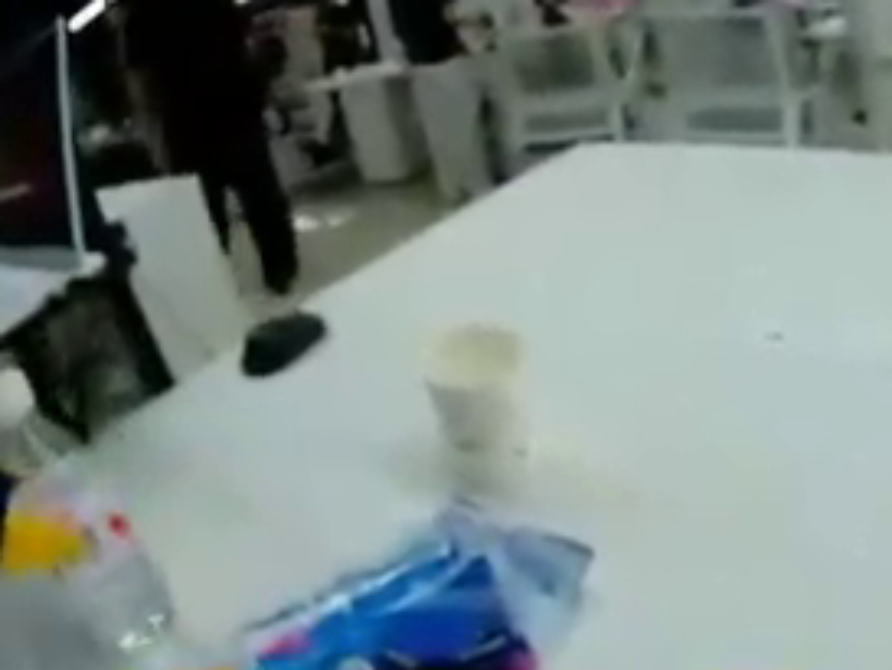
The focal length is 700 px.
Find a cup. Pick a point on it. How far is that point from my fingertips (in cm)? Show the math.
Where the fingertips would meet: pixel (509, 645), depth ≈ 12.8 cm
Cup: pixel (472, 367), depth ≈ 41.3 cm
Forward = object depth - fingertip depth = 41.3 - 12.8 = 28.5 cm
Right of the fingertips ≈ 0.1 cm
Down from the fingertips ≈ -5.2 cm
Total distance = sqrt(forward^2 + right^2 + down^2) = sqrt(28.5^2 + 0.1^2 + (-5.2)^2) = 29.0 cm
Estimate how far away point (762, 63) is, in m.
2.19
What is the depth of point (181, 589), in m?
0.40
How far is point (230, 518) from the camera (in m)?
0.46
